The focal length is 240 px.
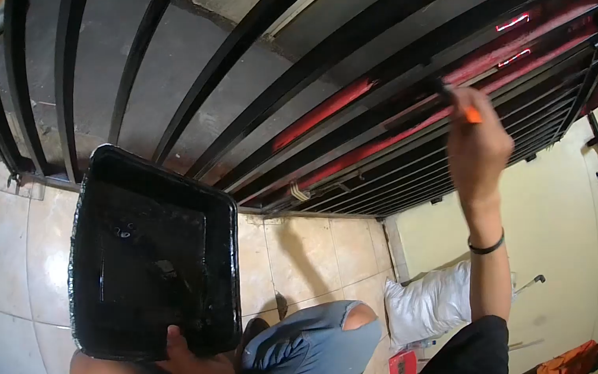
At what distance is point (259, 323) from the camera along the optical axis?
0.673 metres

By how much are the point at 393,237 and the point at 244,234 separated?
1.093 meters

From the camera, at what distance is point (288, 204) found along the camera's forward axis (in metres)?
0.771

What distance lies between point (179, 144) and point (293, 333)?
0.760 m

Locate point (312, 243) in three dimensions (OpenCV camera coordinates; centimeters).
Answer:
(5.8, 24.7, 103.4)

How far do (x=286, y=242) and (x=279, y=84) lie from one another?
71.9cm

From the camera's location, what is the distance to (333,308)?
1.291 feet

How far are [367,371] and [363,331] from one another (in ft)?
3.439

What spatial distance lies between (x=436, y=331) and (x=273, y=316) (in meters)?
0.967

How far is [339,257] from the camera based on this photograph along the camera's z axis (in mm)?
1129

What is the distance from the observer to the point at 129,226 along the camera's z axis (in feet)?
0.810

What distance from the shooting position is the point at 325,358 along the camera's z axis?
13.00 inches

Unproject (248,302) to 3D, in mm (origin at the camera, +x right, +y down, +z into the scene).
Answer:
(-165, 374, 710)

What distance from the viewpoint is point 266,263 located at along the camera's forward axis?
0.822 m

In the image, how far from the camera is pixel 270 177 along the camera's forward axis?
0.589 m

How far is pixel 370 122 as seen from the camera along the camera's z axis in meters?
0.404

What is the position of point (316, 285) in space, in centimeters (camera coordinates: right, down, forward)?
(7.3, 41.7, 96.5)
